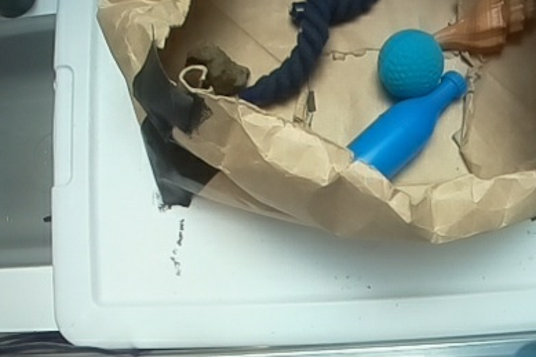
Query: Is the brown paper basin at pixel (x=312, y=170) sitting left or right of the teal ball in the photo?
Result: left
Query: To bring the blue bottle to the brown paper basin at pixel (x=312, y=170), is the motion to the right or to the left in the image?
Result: left
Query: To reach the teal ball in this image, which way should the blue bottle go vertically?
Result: up
